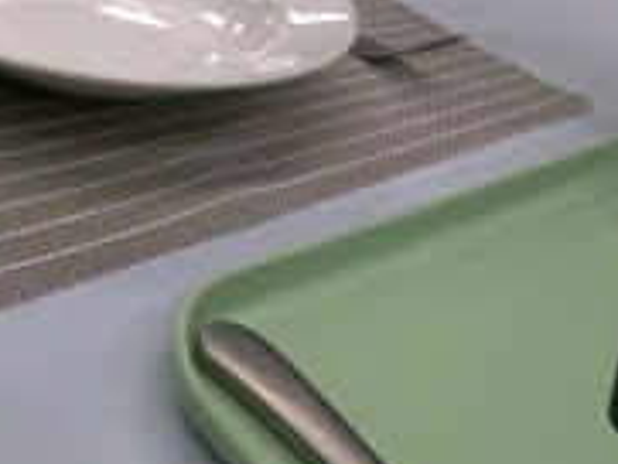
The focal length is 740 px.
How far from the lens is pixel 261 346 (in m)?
0.180

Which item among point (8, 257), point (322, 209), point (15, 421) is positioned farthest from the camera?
point (322, 209)

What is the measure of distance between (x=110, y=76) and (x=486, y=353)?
133mm

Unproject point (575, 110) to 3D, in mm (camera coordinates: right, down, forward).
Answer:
(127, -59, 395)

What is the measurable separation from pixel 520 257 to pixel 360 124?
0.091 meters

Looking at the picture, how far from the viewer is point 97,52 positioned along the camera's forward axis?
0.288 metres

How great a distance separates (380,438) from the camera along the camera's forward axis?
0.178 metres

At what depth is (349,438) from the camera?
0.167m

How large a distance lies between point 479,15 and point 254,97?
0.750ft

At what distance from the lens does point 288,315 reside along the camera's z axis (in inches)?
8.02

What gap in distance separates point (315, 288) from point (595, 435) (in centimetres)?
8.0

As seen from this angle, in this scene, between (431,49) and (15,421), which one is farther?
(431,49)

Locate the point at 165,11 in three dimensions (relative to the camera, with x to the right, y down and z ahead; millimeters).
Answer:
(-66, -101, 339)

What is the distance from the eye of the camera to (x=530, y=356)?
221 millimetres

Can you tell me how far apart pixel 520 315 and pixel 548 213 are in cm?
6.7

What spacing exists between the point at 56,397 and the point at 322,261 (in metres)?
0.089

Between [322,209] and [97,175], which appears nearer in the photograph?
[97,175]

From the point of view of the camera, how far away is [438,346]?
0.698 ft

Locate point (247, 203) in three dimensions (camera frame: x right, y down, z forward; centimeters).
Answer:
(-2.1, -0.9, 24.6)

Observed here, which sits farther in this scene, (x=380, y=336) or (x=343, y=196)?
(x=343, y=196)

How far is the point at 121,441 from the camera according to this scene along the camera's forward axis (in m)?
0.156

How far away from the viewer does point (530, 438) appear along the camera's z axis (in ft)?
0.638

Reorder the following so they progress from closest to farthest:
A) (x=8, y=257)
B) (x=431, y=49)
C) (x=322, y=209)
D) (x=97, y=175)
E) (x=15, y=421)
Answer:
(x=15, y=421) → (x=8, y=257) → (x=97, y=175) → (x=322, y=209) → (x=431, y=49)
